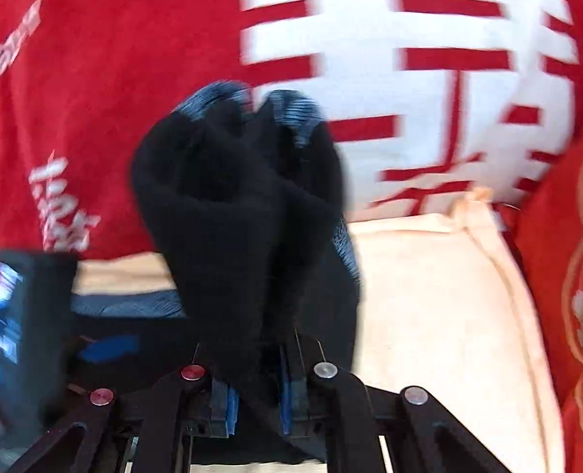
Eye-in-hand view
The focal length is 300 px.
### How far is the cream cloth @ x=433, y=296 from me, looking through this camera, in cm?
26.9 centimeters.

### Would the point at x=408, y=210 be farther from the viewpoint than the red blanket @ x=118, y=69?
Yep.

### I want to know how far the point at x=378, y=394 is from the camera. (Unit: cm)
7.1 centimeters.

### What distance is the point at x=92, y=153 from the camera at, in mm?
245 millimeters.

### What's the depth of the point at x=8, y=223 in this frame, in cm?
33.1 centimeters.

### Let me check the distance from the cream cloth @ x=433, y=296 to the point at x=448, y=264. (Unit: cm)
4.3 centimeters.

